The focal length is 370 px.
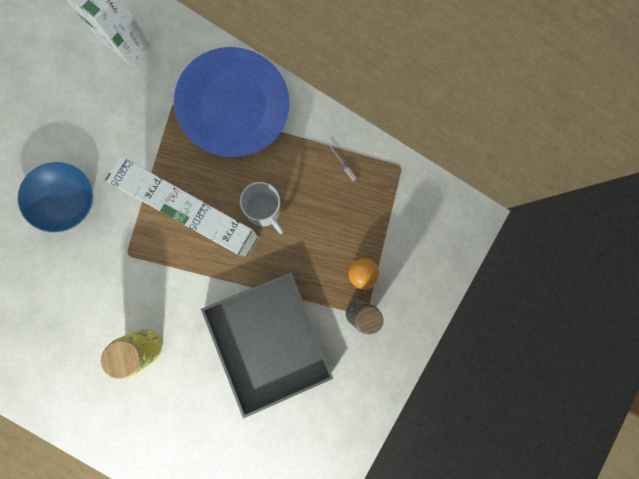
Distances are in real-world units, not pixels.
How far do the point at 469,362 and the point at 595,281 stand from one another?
0.279 meters

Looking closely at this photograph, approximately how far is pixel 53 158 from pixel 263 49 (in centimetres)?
132.4

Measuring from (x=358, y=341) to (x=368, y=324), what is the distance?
147 millimetres

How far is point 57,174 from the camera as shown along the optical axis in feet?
2.727

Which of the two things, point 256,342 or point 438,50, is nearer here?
point 256,342

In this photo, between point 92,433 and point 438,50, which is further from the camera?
point 438,50

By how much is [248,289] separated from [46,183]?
50.7cm

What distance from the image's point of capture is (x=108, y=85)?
0.874 meters

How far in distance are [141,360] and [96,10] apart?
2.245 feet

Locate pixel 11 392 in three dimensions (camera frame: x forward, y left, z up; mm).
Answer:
(803, 665, -330)

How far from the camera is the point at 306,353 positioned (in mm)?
861

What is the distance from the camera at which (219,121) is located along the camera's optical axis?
0.885 m

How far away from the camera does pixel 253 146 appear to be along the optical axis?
874mm

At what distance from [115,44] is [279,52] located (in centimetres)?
122.7

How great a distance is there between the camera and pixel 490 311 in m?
0.767

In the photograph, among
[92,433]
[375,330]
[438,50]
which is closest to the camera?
[375,330]

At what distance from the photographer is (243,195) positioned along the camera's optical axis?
0.789 m

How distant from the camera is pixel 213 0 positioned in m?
1.873

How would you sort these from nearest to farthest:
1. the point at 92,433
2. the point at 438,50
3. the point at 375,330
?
the point at 375,330
the point at 92,433
the point at 438,50

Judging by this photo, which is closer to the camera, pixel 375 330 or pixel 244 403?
pixel 375 330

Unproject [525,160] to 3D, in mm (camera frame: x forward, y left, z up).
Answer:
(1956, -1082, 414)

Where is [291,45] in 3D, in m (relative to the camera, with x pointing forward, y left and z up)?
(1.890, 0.144, 0.984)

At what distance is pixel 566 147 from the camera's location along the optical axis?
1983 millimetres
